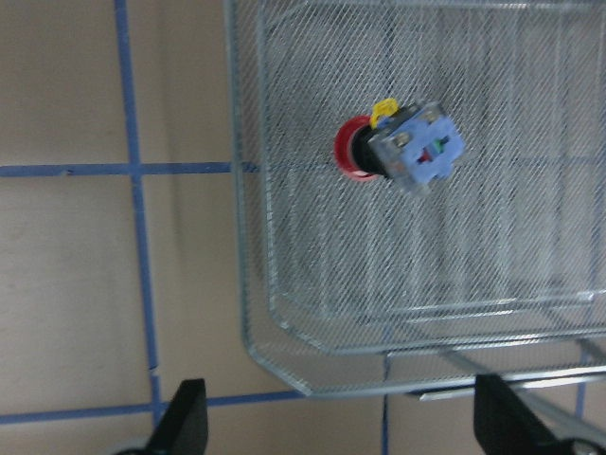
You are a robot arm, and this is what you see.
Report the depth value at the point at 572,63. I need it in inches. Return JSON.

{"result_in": 16.4}

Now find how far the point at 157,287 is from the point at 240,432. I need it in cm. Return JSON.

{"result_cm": 18.5}

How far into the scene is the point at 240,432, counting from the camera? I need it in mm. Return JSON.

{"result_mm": 474}

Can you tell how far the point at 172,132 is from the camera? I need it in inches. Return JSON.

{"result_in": 15.6}

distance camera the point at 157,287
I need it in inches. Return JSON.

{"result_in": 16.8}

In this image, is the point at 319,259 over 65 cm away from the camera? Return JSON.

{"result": false}

